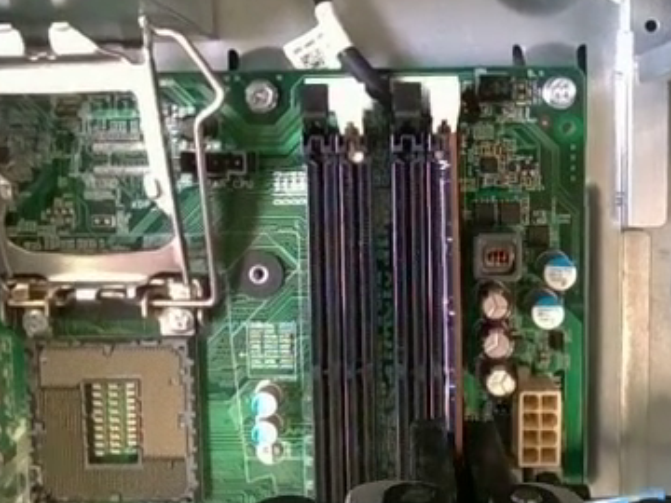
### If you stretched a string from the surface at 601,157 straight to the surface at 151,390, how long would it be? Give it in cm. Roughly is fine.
approximately 13 cm

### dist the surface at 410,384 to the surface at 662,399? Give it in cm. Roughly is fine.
approximately 7 cm

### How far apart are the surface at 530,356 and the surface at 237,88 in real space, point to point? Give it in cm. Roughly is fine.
approximately 10 cm

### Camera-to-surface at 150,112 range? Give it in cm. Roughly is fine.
approximately 16 cm

